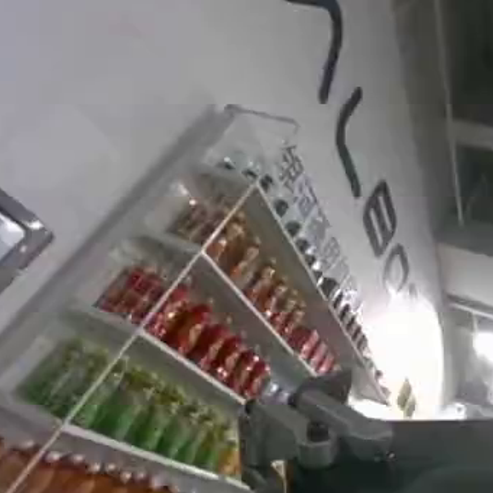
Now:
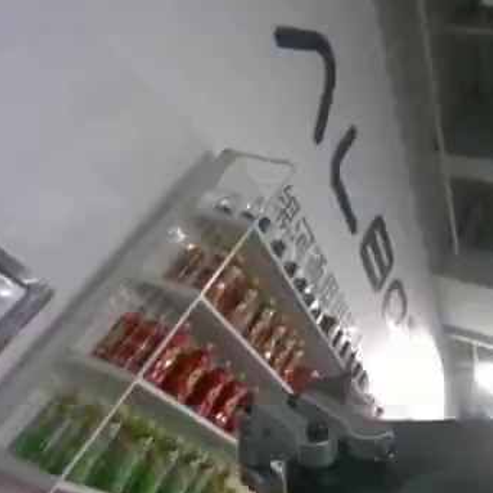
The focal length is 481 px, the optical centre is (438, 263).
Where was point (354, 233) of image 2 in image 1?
[358, 196]
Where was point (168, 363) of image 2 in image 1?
[169, 316]
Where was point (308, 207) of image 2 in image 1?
[312, 168]
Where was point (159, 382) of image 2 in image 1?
[161, 335]
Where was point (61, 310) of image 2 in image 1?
[64, 260]
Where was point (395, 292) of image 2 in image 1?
[397, 258]
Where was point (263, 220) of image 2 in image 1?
[266, 179]
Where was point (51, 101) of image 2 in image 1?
[51, 47]
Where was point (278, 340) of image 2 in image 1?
[278, 299]
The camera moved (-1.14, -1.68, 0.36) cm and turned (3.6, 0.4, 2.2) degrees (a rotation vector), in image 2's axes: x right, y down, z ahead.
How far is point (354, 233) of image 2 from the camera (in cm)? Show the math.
Match in image 1: (358, 196)
Lens distortion: small
Corrected for the turn = (358, 196) rotated by (-3.6, -0.4, -2.2) degrees = (353, 230)
Parallax in y = 230 - 233 = -3 px, too small to triangulate
Depth ≈ 334.6 cm
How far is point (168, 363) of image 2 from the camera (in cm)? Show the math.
Match in image 1: (169, 316)
Lens distortion: small
Corrected for the turn = (169, 316) rotated by (-3.6, -0.4, -2.2) degrees = (165, 358)
Parallax in y = 358 - 363 = -5 px, too small to triangulate
Depth ≈ 165.2 cm
